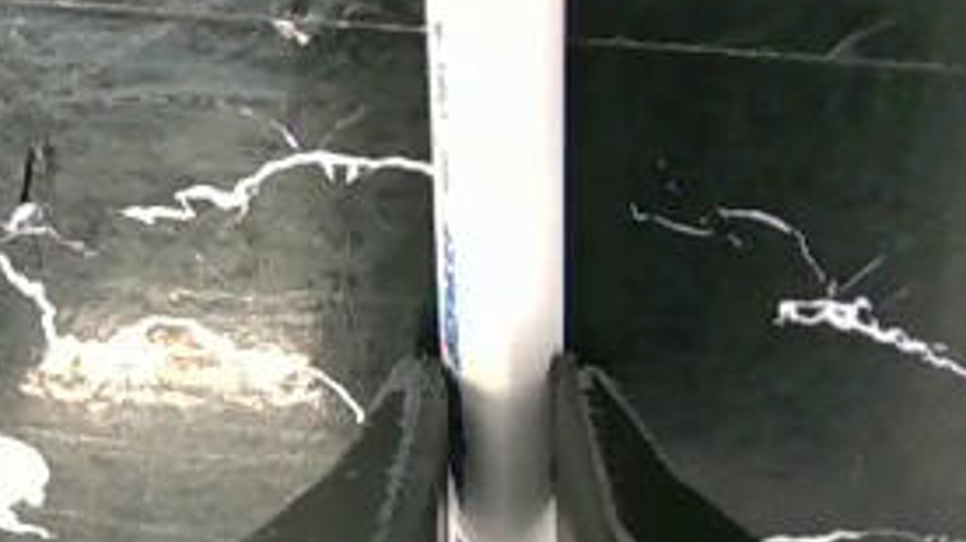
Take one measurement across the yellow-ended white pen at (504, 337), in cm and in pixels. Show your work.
Physical size ≈ 1.2 cm
Edges: (442, 337), (561, 337)
Apparent size = 561 - 442 = 119 px
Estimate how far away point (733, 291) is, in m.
0.15
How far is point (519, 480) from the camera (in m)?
0.14
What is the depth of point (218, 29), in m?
0.14
